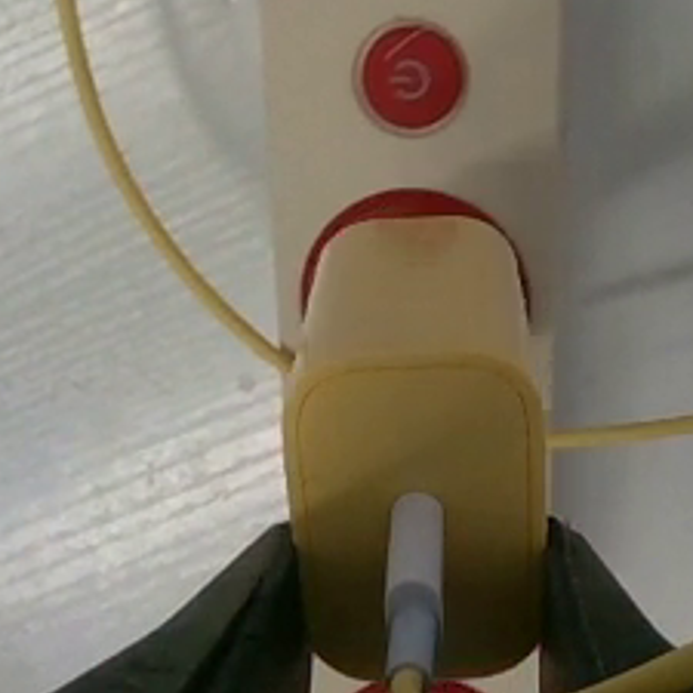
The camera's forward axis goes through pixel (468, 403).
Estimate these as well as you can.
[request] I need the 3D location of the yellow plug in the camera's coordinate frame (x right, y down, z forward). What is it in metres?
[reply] (-0.006, -0.001, 0.127)
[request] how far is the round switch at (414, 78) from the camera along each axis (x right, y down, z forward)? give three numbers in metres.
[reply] (-0.008, -0.049, 0.182)
